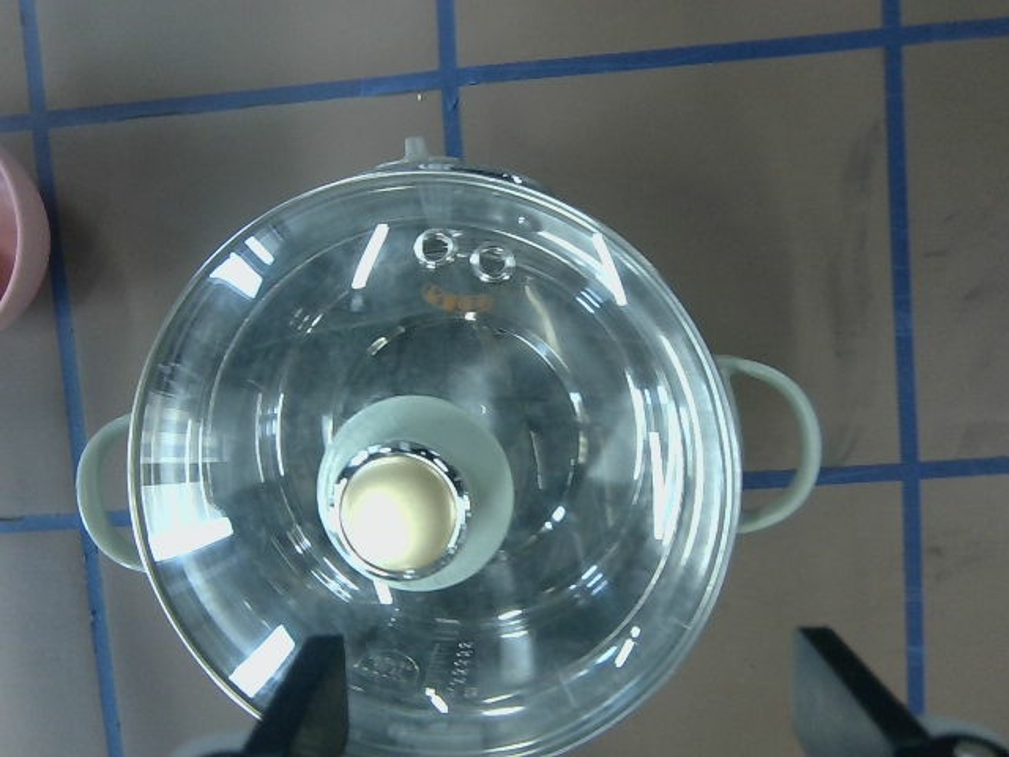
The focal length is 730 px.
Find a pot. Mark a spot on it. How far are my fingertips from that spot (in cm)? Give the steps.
Where the fingertips would meet: pixel (563, 647), depth ≈ 16.0 cm
Pot: pixel (432, 425), depth ≈ 24.6 cm
Ahead = object depth - fingertip depth = 24.6 - 16.0 = 8.6 cm
Right of the fingertips ≈ -3.8 cm
Down from the fingertips ≈ -4.3 cm
Distance = sqrt(ahead^2 + right^2 + down^2) = sqrt(8.6^2 + (-3.8)^2 + (-4.3)^2) = 10.3 cm
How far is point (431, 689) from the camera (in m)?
0.319
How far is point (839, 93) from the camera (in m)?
0.398
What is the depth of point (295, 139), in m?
0.418
